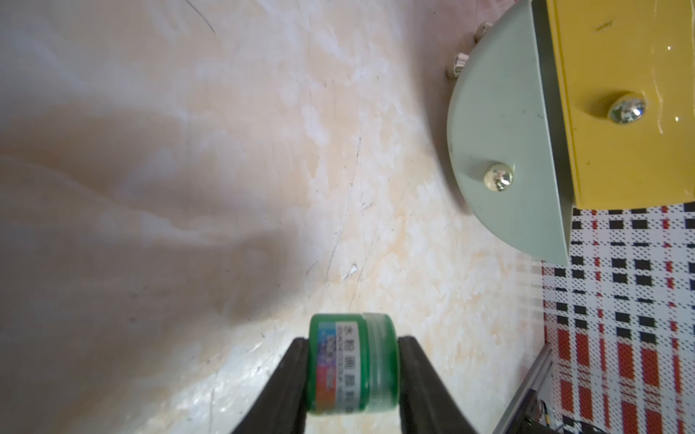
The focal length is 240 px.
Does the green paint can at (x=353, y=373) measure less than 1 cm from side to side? no
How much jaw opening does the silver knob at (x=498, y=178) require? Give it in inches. 0.8 in
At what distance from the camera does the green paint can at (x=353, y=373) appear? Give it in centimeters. 7.7 cm
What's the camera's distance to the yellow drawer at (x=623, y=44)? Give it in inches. 7.3 in
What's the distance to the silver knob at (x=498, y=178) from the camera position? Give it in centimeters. 20.7 cm
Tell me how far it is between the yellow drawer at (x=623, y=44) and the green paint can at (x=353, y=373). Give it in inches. 11.3 in
